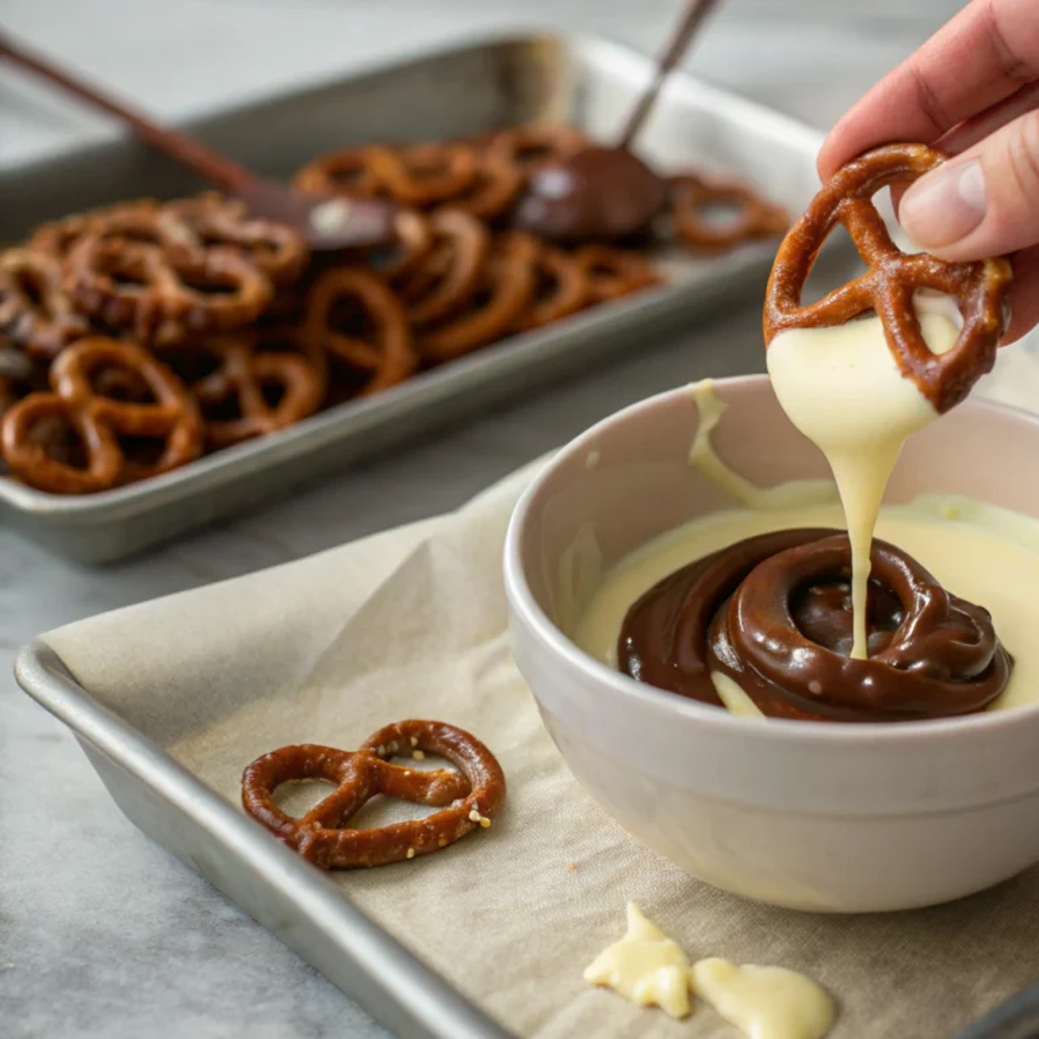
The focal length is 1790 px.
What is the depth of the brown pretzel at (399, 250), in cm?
54.8
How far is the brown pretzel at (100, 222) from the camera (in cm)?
53.1
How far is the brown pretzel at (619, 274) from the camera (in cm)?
57.6
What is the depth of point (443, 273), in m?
0.551
